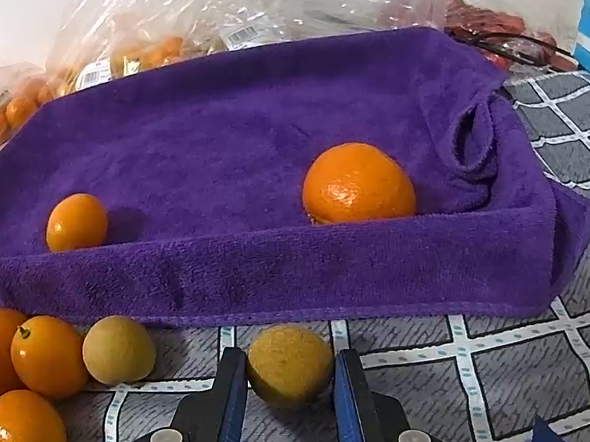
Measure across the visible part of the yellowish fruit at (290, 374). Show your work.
Physical size ≈ 2.4 cm
Endpoints: (290, 325), (290, 408)
Apparent size = 408 - 325 = 83 px
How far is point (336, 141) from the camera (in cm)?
22.6
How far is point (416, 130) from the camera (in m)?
0.221
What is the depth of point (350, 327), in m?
0.148
